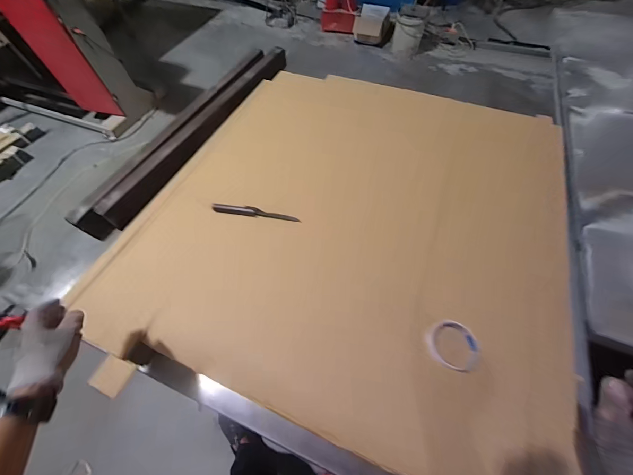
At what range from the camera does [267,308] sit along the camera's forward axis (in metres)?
0.657

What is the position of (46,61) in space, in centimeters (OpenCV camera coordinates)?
(-192.0, -124.8, 189.4)

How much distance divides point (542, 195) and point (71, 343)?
1.013 metres

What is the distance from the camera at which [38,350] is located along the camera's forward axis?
0.345m

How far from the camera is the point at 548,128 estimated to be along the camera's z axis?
0.749 m

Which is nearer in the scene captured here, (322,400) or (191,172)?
(322,400)

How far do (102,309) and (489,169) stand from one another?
1.091 m

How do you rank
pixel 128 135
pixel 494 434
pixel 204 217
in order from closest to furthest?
pixel 494 434 → pixel 204 217 → pixel 128 135

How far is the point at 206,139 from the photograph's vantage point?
32.62 inches

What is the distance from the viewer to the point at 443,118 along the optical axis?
0.964m

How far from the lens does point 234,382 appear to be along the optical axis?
607 millimetres

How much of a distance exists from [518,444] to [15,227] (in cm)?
263.8

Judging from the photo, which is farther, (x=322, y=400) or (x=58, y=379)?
(x=322, y=400)

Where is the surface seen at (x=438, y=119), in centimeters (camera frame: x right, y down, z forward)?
(44.9, -43.5, 98.2)

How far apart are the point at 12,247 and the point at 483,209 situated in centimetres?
250.9

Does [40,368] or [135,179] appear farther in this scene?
[135,179]

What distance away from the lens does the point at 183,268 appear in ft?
2.054

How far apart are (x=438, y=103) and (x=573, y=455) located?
39.29 inches

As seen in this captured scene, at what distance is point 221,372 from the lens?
60.3 cm

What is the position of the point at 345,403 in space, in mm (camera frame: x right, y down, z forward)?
(63, 358, 575)

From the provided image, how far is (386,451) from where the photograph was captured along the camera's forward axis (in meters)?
0.503

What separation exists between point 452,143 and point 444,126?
0.244 ft

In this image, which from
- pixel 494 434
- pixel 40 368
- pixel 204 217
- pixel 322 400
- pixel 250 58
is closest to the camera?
pixel 40 368
